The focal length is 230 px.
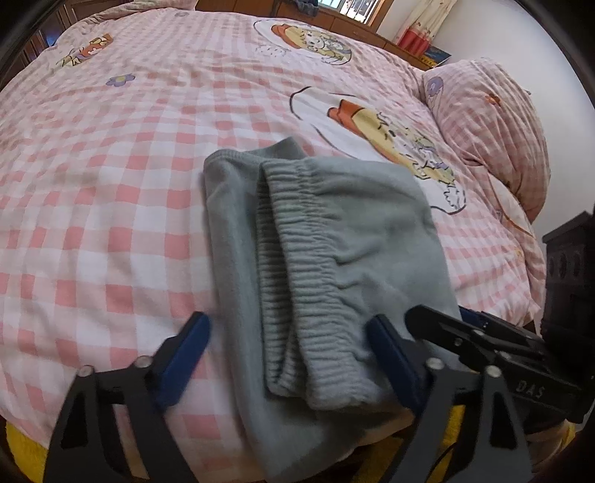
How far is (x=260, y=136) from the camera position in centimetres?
19.5

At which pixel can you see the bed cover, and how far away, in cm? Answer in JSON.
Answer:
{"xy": [112, 167], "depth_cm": 12.5}

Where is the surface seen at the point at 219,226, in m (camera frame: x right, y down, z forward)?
(-0.037, -0.015, 0.120)

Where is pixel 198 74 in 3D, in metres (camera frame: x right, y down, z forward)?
(-0.137, -0.275, 0.249)

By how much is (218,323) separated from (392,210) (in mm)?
125

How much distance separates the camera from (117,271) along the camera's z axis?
98 millimetres

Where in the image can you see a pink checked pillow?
(495,123)

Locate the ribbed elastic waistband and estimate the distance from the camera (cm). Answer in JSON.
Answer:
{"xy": [298, 268], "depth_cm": 10.1}

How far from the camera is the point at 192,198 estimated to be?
135mm

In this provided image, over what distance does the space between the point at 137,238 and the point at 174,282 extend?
0.04 metres

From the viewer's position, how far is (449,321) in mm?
100

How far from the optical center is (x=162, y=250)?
11.3 cm

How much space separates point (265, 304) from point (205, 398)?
0.06m

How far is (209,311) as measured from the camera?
4.22 inches

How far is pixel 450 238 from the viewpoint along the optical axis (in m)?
0.22

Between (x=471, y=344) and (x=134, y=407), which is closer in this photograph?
(x=134, y=407)

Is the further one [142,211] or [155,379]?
[142,211]

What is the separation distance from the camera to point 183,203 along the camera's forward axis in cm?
13.1

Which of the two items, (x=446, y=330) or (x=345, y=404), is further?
(x=446, y=330)

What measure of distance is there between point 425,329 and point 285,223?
99mm
